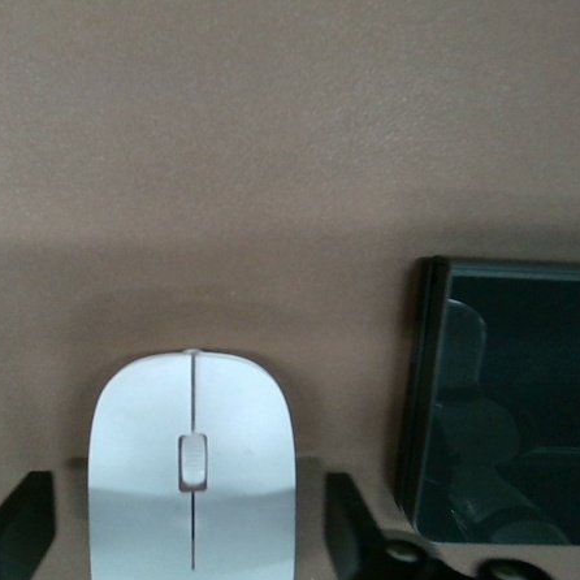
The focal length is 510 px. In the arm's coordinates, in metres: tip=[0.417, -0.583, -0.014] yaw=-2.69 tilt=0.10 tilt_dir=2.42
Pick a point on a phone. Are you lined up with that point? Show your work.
Phone: at (519, 397)
Going straight down, the gripper lands at: (189, 508)
Gap right in the picture ~ 0.094 m
Gap up in the picture ~ 0.042 m
Picture right, in the arm's axes = (cos(yaw), sin(yaw)) = (cos(-2.69), sin(-2.69)) = (-0.900, -0.436)
Picture up, in the arm's axes = (-sin(yaw), cos(yaw)) = (0.436, -0.900)
Move = gap right * picture right + gap up * picture up = 0.094 * (-0.900, -0.436) + 0.042 * (0.436, -0.900) = (-0.066, -0.079) m
Goal = tip + move = (0.417, -0.583) + (-0.066, -0.079) = (0.351, -0.662) m
Distance to move = sqrt((-0.066)**2 + (-0.079)**2) = 0.103 m
Lined up (within 0.02 m)? 0.103 >= 0.02, so no
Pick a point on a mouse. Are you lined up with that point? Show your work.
Mouse: at (191, 502)
Going straight down, the gripper lands at: (189, 508)
Gap right in the picture ~ 0.002 m
Gap up in the picture ~ 0.018 m
Picture right, in the arm's axes = (cos(yaw), sin(yaw)) = (cos(-2.69), sin(-2.69)) = (-0.900, -0.436)
Picture up, in the arm's axes = (-sin(yaw), cos(yaw)) = (0.436, -0.900)
Move = gap right * picture right + gap up * picture up = 0.002 * (-0.900, -0.436) + 0.018 * (0.436, -0.900) = (0.006, -0.017) m
Goal = tip + move = (0.417, -0.583) + (0.006, -0.017) = (0.423, -0.600) m
Distance to move = sqrt(0.006**2 + (-0.017)**2) = 0.018 m
Lined up (within 0.02 m)? 0.018 < 0.02, so yes
